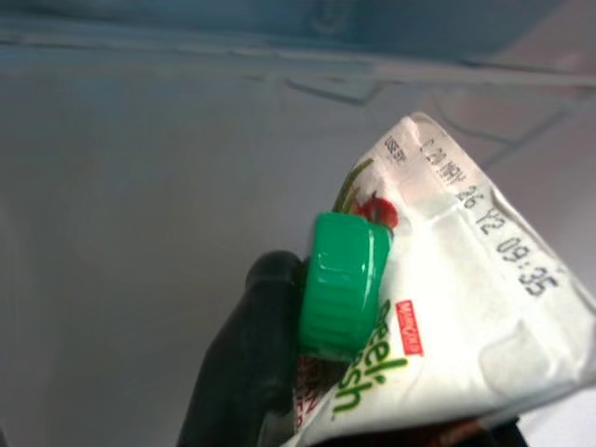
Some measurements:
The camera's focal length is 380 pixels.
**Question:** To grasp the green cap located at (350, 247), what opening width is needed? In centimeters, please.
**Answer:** Approximately 1.3 cm.

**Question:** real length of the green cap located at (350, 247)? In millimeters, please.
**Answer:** Probably 26 mm.

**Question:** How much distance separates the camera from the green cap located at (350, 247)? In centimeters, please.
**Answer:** I'd say 6.7 cm.

